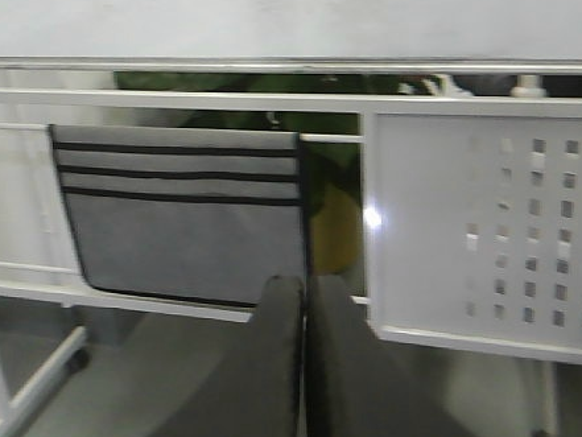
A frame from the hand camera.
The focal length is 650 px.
Camera-wise, the spot at pixel (83, 167) or the spot at pixel (3, 214), which is closer?
[A] the spot at pixel (3, 214)
[B] the spot at pixel (83, 167)
[B]

I need to know which of the spot at pixel (271, 192) and the spot at pixel (178, 358) is farther from the camera.
[A] the spot at pixel (271, 192)
[B] the spot at pixel (178, 358)
[B]

Need the closer of the spot at pixel (176, 281) and the spot at pixel (339, 412) to the camera.
[A] the spot at pixel (176, 281)
[B] the spot at pixel (339, 412)
[B]

The spot at pixel (271, 192) and the spot at pixel (3, 214): distance?
[A] 29 cm
[B] 58 cm
[B]

